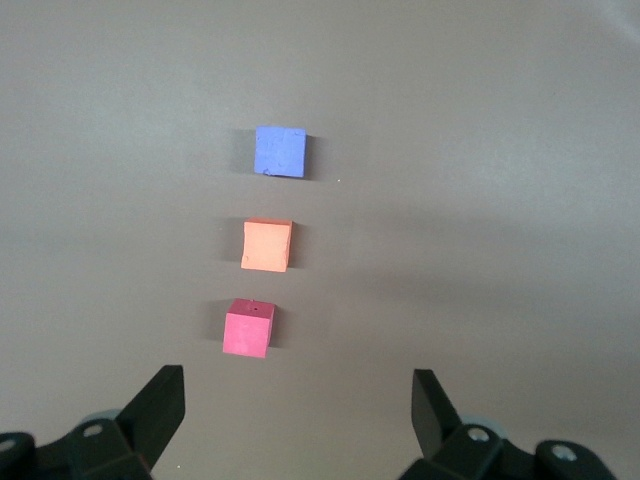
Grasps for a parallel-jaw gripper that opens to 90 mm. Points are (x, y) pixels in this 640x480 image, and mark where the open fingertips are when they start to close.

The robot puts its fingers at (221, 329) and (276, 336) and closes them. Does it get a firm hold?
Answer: Yes

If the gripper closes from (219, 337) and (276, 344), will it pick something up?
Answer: Yes

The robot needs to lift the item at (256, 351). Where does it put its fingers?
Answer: [[221, 323], [277, 330]]

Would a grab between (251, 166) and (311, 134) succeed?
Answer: Yes

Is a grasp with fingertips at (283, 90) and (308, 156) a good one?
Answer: No

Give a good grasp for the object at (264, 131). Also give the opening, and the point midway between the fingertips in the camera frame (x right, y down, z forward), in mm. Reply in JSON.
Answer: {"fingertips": [[251, 151], [312, 154]], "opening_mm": 81, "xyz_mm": [-54, -120, 511]}

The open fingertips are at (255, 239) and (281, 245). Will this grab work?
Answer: No

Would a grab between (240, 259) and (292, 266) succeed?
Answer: Yes

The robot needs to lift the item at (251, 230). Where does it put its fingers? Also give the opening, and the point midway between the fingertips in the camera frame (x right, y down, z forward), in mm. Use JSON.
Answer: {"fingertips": [[240, 240], [296, 245]], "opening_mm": 78, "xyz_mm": [-76, -2, 535]}

